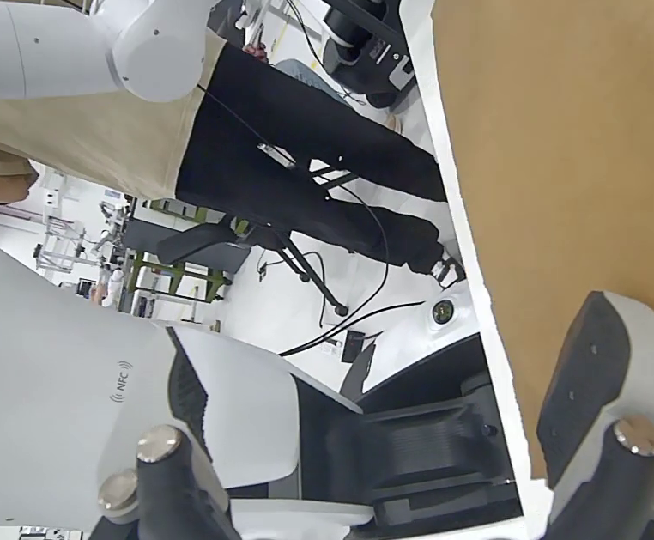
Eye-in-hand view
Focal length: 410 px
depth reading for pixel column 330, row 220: 105 centimeters
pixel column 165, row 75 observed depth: 50 centimeters
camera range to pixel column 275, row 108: 96 centimeters
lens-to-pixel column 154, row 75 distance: 50 centimeters
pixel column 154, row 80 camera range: 50 centimeters
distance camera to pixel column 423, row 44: 50 centimeters
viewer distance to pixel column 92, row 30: 47 centimeters
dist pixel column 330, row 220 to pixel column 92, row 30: 65 centimeters
